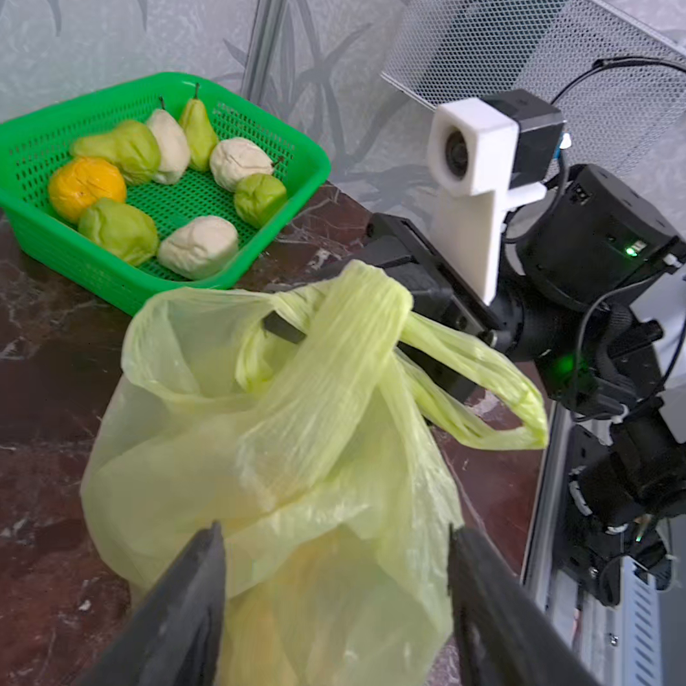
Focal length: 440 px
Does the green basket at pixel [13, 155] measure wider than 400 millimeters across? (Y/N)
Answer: N
